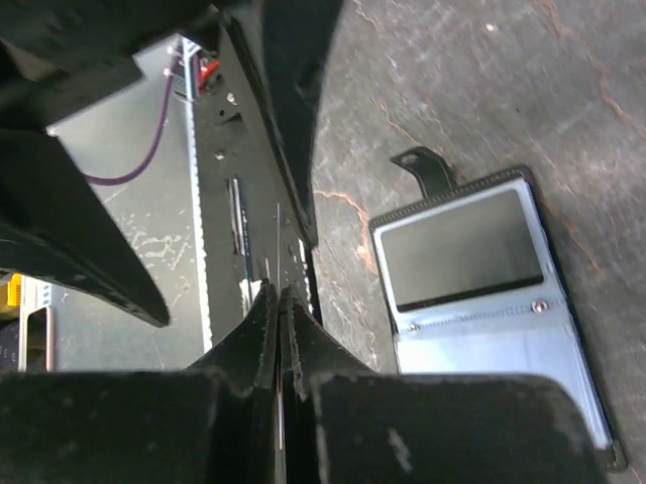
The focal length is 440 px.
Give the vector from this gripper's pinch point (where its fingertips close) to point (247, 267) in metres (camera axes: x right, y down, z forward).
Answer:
(-0.050, 0.005, 0.224)

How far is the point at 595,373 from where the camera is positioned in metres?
0.226

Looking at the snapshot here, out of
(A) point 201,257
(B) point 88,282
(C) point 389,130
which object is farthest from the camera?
(A) point 201,257

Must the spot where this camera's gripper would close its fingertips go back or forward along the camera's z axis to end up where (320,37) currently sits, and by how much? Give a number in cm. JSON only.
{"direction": "back", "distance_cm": 5.5}

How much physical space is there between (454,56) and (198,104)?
0.864 feet

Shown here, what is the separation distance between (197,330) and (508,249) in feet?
0.916

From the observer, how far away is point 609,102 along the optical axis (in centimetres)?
23.7

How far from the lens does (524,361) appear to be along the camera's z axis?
0.236m

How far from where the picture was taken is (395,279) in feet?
0.931

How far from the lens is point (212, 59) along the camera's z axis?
40.1 cm

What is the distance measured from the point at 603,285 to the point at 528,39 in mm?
146

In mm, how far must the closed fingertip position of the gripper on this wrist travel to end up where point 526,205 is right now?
160

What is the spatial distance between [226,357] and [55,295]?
630 millimetres

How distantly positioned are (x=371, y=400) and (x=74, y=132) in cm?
72.0

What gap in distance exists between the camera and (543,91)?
0.256m

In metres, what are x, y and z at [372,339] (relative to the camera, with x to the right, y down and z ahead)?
(0.033, 0.066, 0.298)

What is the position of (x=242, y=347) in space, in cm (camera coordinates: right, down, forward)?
(-1.7, 2.2, 8.9)

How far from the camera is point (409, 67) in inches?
12.14

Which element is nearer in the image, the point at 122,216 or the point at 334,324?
the point at 334,324

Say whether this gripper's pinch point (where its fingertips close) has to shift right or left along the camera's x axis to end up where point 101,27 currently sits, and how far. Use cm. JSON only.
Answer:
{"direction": "left", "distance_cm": 2.9}

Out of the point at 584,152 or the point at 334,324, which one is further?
the point at 334,324

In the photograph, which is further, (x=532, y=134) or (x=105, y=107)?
(x=105, y=107)

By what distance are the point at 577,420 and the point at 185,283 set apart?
0.417 metres

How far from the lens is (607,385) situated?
0.731ft

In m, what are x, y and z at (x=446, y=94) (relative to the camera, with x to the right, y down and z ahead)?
(0.079, -0.096, 0.290)

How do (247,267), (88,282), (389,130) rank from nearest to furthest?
(88,282) < (389,130) < (247,267)

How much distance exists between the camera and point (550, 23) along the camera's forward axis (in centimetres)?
25.9
